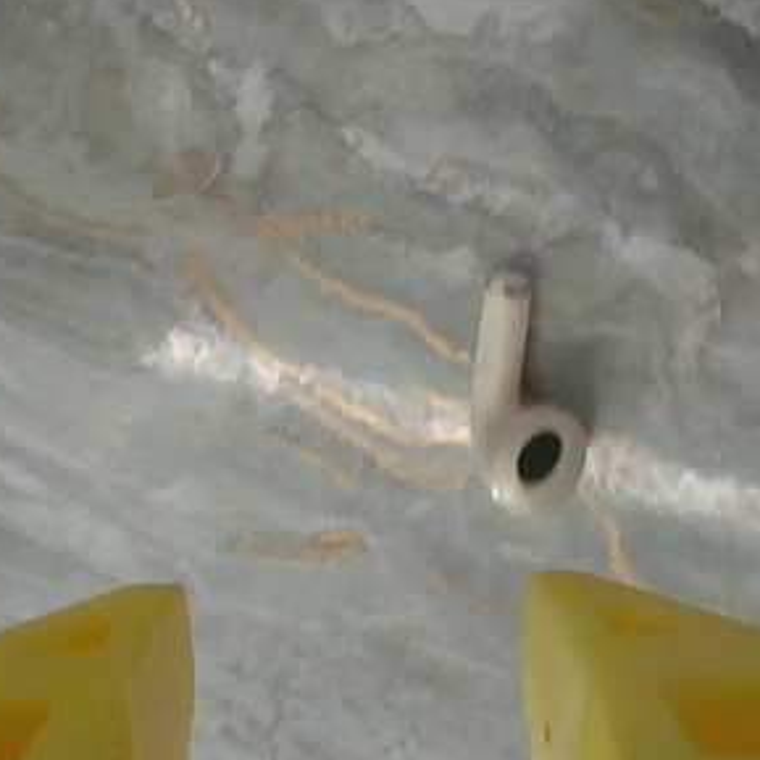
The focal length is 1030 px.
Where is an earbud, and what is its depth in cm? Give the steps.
Position in the image: (532, 445)
Opposite edges: (481, 308), (554, 505)
Span in pixels = √((554 - 481)² + (505 - 308)²) = 210 px
Actual span ≈ 2.7 cm
Depth = focal length × actual span / span in pixels = 1030 × 2.7 / 210 = 13.2 cm
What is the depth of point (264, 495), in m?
0.163
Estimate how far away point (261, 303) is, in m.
0.152
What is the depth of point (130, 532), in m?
0.175
